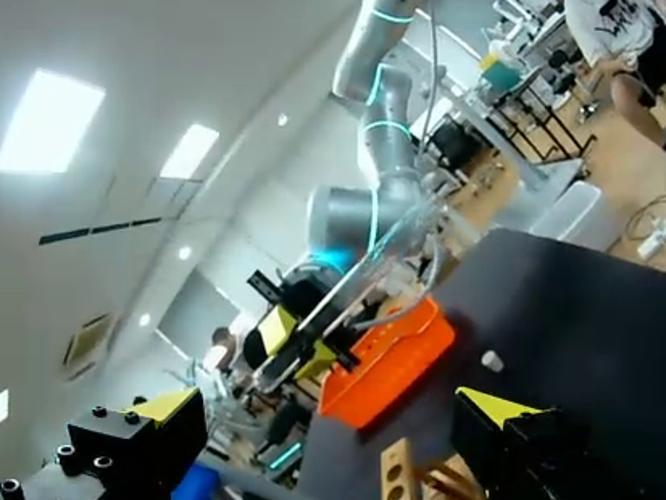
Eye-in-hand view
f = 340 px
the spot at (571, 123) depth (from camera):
2.60 m.
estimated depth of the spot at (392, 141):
0.59 m.
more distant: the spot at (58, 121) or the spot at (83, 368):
The spot at (83, 368).
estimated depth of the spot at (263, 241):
5.55 m.
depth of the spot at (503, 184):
3.23 m.
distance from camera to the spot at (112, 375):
4.52 m.
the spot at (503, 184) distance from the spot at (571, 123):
1.02 m.
